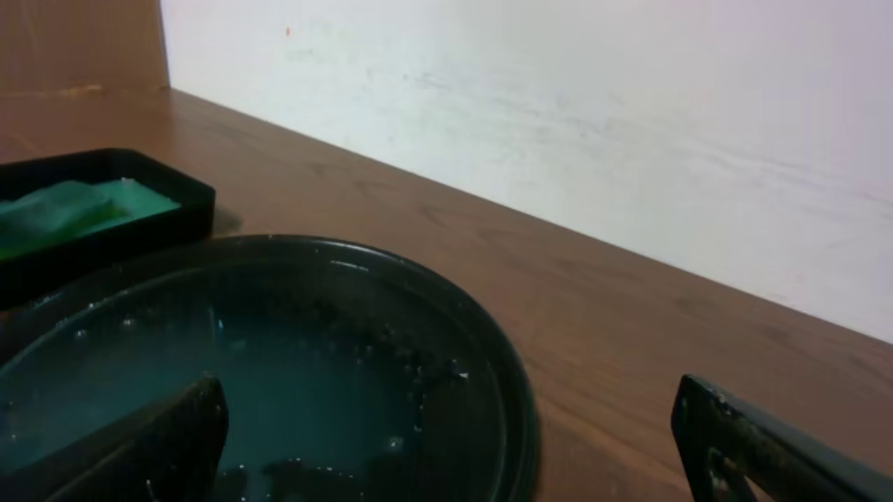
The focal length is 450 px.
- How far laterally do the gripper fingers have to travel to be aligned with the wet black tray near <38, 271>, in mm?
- Left by 307 millimeters
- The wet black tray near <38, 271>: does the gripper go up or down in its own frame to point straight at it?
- Down
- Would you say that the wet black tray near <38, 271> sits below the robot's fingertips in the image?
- No
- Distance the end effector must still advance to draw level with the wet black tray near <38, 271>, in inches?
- 8.9 inches
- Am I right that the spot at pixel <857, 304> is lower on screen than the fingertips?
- No
